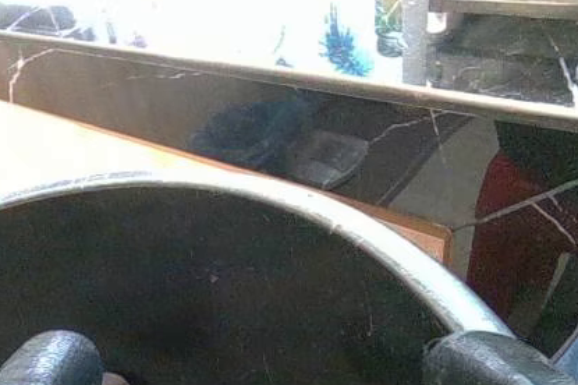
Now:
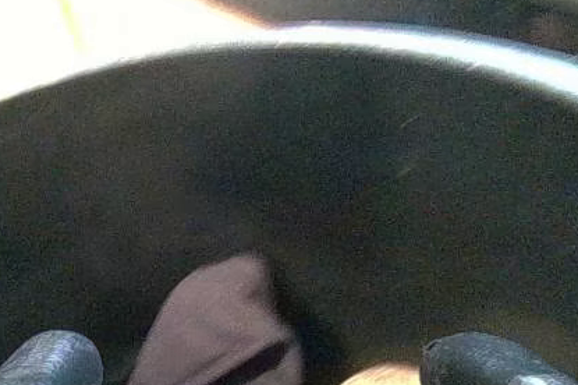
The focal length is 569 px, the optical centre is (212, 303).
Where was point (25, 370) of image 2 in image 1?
on the gripper
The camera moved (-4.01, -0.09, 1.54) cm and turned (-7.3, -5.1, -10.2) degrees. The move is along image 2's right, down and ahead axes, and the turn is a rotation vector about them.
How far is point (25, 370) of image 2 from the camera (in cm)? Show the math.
In image 1: it moves with the camera, so can't triangulate
Depth by eye ~ 7.9 cm
